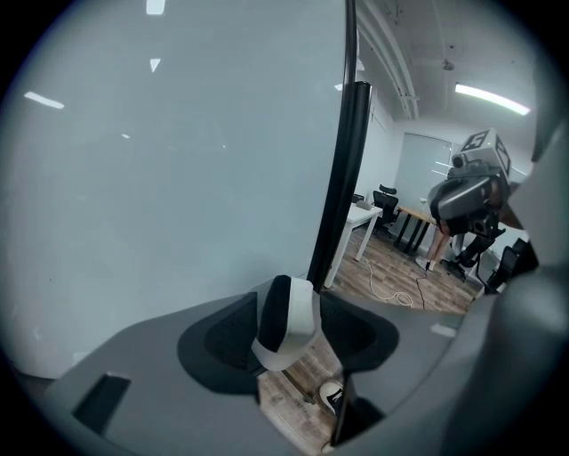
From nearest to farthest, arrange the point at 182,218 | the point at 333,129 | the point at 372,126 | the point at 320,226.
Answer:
the point at 182,218 < the point at 333,129 < the point at 320,226 < the point at 372,126

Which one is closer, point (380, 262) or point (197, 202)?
point (197, 202)

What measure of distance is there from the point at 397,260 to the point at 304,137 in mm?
2548

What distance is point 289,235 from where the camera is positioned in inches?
4.87

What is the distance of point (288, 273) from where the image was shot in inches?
5.97

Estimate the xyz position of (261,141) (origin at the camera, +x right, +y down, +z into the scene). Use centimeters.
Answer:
(-1.4, -5.2, 7.2)

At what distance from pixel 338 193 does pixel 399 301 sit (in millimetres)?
1727

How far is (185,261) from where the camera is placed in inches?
2.79

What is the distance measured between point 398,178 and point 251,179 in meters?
3.760

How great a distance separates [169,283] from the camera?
0.222 ft

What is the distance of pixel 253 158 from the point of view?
0.243ft

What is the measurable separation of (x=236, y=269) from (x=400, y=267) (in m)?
2.402

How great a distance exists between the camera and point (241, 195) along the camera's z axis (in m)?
0.079

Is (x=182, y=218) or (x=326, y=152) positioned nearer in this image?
(x=182, y=218)

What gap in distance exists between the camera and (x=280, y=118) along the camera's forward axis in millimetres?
72

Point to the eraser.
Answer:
(286,320)

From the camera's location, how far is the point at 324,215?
0.150 metres

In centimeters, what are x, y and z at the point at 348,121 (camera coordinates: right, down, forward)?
(6.2, -10.5, 10.6)
